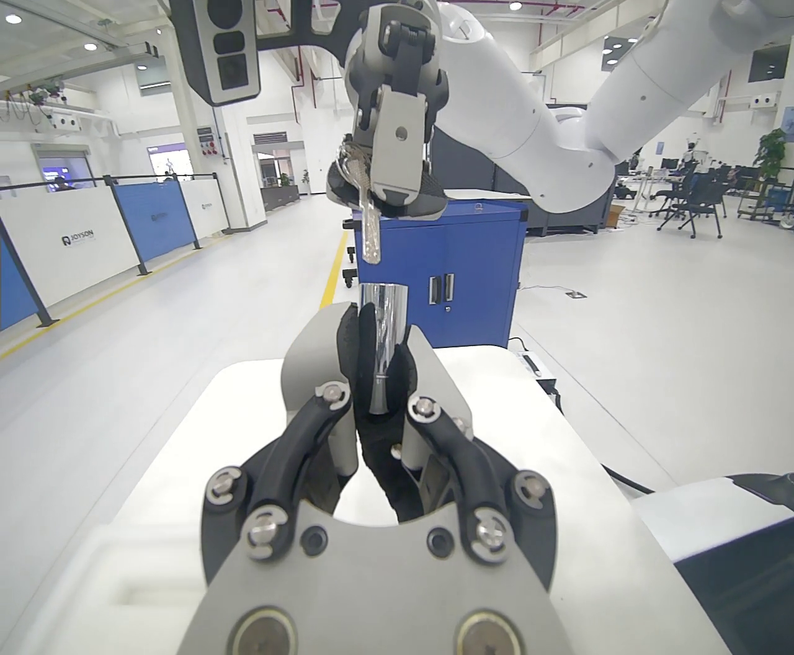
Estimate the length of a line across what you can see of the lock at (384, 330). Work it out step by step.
True span ~ 4.5 cm
Edges: (384, 283), (384, 409)
Apparent span = 409 - 283 = 126 px
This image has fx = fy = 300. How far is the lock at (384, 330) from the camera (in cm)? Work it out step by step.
Depth = focal length * true span / apparent span = 300 * 4.5 / 126 = 10.7 cm
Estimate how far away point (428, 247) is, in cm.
106.2
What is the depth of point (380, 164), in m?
0.124
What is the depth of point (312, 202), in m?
6.920
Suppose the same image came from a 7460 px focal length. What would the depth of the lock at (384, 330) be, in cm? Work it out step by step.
Depth = focal length * true span / apparent span = 7460 * 4.5 / 126 = 266.4 cm
